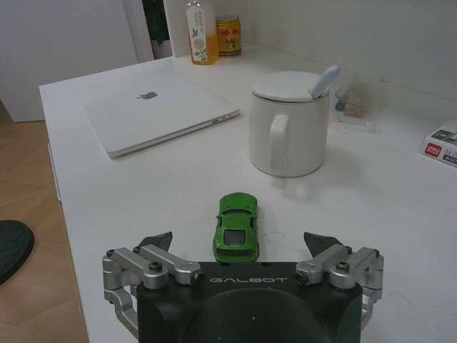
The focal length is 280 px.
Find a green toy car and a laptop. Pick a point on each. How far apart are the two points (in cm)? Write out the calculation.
Green toy car: at (235, 244), depth: about 22.0 cm
Laptop: at (143, 110), depth: about 45.2 cm
Offset across the image: about 21.1 cm
Depth offset = 45.2 - 22.0 = 23.2 cm
Total distance = sqrt(offset across the image^2 + depth offset^2) = sqrt(21.1^2 + 23.2^2) = 31.4 cm
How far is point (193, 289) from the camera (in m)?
0.12
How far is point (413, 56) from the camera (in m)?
0.46
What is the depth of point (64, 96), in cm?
56.3
